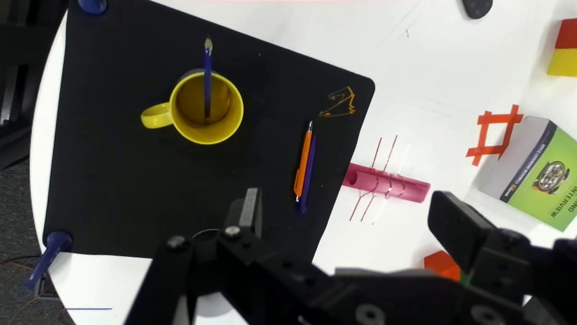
Along the optical axis, what's the offset from the black mat at (x=112, y=189) to pixel (x=368, y=216) (m)?
Approx. 0.147m

The black mat at (x=112, y=189) and the orange pen at (x=304, y=164): distance (m)?
Approx. 0.287m

How far apart are pixel (x=368, y=216) and the purple pen at (x=308, y=184) in real space, point to point (m)?
Approx. 0.157m

